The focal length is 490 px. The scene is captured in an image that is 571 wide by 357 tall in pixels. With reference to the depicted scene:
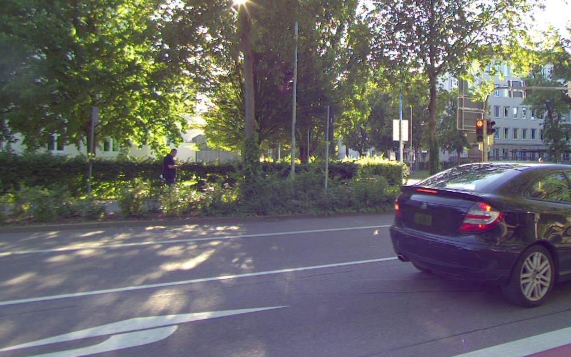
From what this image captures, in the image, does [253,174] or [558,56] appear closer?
[253,174]

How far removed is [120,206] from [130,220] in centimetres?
54

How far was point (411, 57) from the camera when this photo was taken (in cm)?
1814

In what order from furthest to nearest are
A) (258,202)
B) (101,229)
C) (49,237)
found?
(258,202)
(101,229)
(49,237)

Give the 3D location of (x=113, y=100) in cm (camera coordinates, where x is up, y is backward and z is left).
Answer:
(271, -1813, 610)

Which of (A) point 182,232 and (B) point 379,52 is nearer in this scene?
(A) point 182,232

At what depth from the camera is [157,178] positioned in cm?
1826

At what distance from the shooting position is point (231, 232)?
9639mm

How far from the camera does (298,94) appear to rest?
21.9 metres

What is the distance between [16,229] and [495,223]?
980cm

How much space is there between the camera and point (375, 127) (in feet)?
242

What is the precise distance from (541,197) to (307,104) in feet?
66.9

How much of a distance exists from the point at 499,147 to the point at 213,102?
2501 inches

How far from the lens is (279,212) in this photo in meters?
13.5

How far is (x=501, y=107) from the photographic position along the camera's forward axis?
72911 millimetres

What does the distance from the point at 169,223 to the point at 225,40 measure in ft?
24.4

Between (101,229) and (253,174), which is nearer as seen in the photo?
(101,229)

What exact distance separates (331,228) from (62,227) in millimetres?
5752

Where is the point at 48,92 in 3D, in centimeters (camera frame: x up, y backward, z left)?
(295, -1807, 828)

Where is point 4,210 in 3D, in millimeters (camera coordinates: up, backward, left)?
(-717, -12660, 6733)

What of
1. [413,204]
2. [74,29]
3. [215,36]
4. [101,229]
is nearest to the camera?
[413,204]

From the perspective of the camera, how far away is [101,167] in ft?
57.6

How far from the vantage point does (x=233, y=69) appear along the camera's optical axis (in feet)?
66.6
